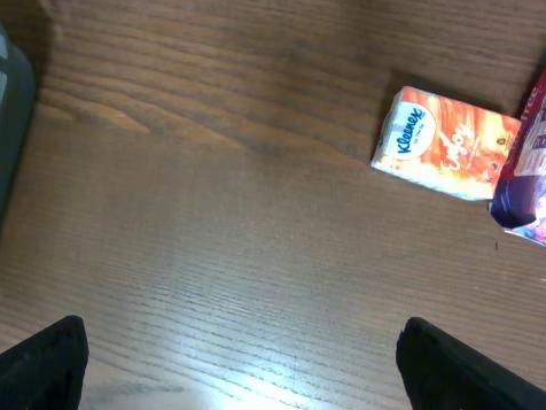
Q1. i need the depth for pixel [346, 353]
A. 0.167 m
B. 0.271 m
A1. B. 0.271 m

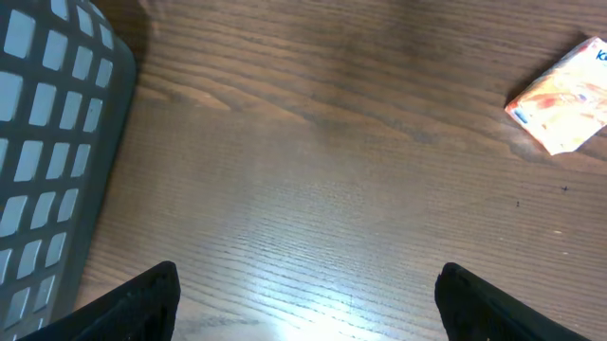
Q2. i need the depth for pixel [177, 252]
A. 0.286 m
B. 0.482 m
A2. A. 0.286 m

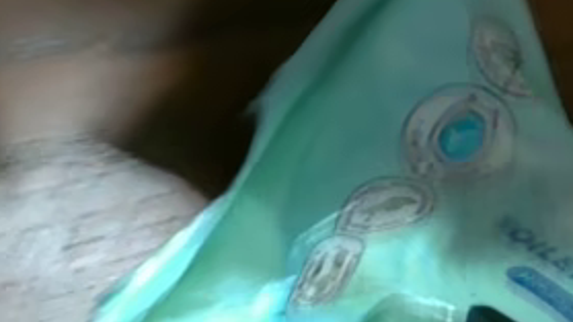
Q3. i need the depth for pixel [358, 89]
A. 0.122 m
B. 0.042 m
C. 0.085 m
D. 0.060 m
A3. A. 0.122 m

